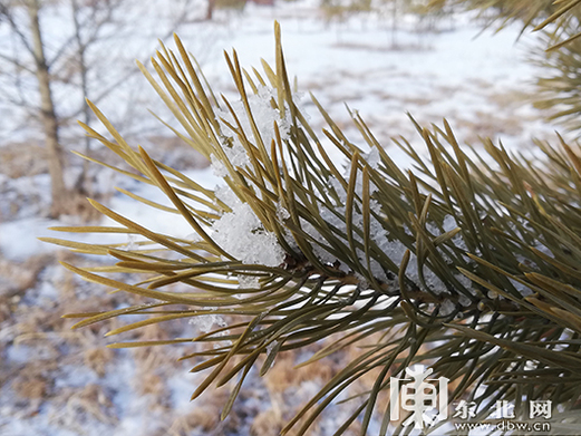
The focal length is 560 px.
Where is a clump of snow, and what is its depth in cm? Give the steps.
Location: (247, 238)
Endpoints: (220, 219), (282, 261)
Size in the image = sqrt((282 - 220)^2 + (261 - 219)^2) = 75 px
Real size ≈ 2.2 cm
Distance from the camera = focal length * real size / size in the image = 560 * 2.2 / 75 = 16.4 cm
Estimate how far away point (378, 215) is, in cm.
17.6
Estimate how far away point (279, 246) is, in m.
0.161
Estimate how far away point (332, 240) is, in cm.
16.0
